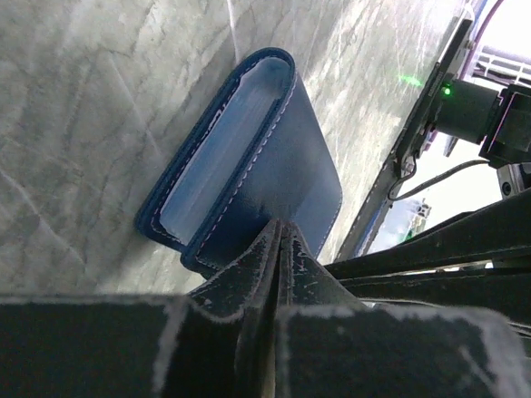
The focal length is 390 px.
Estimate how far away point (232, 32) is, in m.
0.12
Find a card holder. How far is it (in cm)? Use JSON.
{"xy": [250, 175], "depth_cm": 12.1}
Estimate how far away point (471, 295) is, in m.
0.12
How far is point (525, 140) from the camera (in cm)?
38.4
